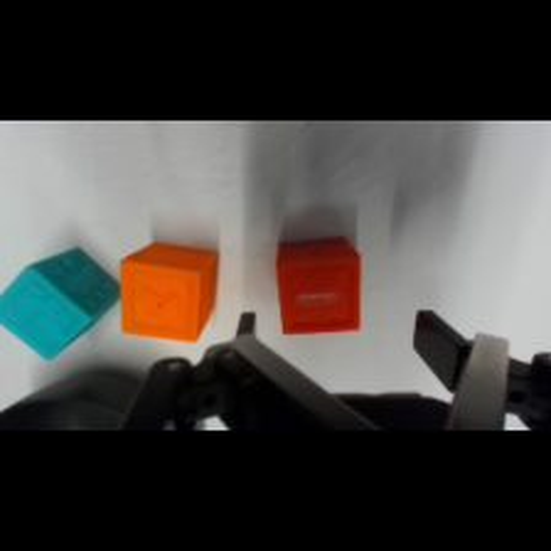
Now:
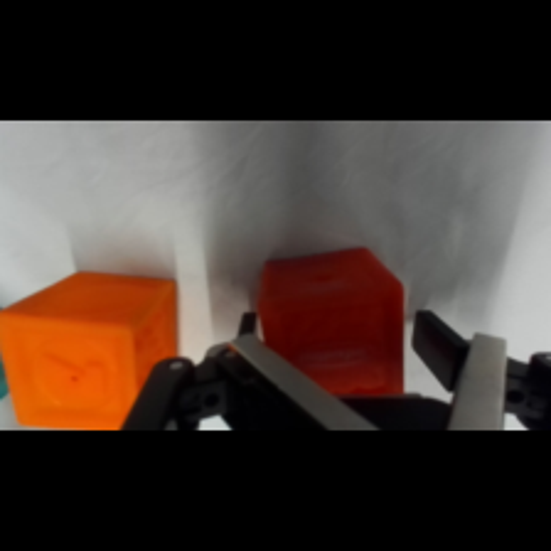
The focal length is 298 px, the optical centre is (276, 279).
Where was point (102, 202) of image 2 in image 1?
[175, 197]
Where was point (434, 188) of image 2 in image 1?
[390, 199]
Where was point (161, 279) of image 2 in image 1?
[209, 250]
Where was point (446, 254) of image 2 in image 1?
[398, 243]
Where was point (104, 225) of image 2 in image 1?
[175, 212]
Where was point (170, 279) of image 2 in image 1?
[215, 251]
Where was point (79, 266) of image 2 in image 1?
[155, 239]
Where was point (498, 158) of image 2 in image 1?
[431, 183]
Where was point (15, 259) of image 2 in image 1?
[113, 231]
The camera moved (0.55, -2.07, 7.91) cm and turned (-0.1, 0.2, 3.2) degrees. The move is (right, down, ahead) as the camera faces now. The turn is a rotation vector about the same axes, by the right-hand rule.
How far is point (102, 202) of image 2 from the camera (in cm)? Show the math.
Same point in image 1: (175, 197)
Lens distortion: small
Without the rotation = (175, 197) rotated by (0.1, -0.2, -3.2) degrees = (169, 202)
Shift in x = 169 - 102 = 67 px
Pixels from centre = 169 - 276 = -107 px
Depth = (focal length · move right - pixels from centre · move ahead) / shift = (298 · 0.55 - (-107) · 7.91) / 67 = (163.9 - (-846.37)) / 67 = 1010.27 / 67 = 15.1 cm
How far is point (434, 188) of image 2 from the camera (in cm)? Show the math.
Same point in image 1: (390, 199)
Lens distortion: small
Without the rotation = (390, 199) rotated by (0.1, -0.2, -3.2) degrees = (384, 192)
Shift in x = 384 - 434 = -50 px
Pixels from centre = 384 - 276 = 108 px
Depth = (focal length · move right - pixels from centre · move ahead) / shift = (298 · 0.55 - 108 · 7.91) / (-50) = (163.9 - 854.28) / (-50) = -690.38 / (-50) = 13.8 cm
